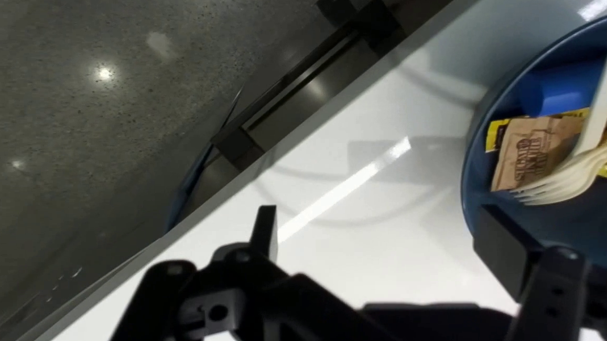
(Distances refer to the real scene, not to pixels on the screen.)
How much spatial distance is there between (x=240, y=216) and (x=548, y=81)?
0.232m

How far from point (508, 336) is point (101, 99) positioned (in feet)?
3.999

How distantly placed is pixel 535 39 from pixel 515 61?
1.7 centimetres

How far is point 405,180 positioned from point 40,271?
59.42 inches

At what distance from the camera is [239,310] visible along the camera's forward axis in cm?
11.7

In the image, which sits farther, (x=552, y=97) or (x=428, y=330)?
(x=552, y=97)

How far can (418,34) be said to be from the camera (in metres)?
0.257

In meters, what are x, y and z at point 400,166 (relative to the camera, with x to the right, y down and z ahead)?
(0.073, -0.003, 0.288)

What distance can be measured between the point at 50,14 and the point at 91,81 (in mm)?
185

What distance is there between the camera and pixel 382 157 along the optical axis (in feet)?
0.935

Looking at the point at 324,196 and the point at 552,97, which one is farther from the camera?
the point at 324,196

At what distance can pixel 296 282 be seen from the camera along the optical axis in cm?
9.7

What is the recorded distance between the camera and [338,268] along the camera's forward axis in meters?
0.333

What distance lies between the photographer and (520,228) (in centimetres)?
13.5

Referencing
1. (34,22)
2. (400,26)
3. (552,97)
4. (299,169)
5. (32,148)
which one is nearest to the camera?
(552,97)

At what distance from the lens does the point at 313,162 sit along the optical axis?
0.286 m

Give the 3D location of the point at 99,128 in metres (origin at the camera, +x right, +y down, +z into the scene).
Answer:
(-0.603, -0.124, 1.140)

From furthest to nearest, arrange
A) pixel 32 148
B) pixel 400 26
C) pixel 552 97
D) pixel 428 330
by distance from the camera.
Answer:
pixel 32 148 → pixel 400 26 → pixel 552 97 → pixel 428 330

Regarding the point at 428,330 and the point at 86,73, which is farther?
the point at 86,73

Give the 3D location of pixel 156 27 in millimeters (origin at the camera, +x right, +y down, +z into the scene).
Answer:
(-385, -377, 1015)

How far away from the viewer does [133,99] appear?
1103 millimetres

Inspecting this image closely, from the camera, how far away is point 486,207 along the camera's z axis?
0.501 ft

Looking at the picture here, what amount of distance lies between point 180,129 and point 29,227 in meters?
0.645
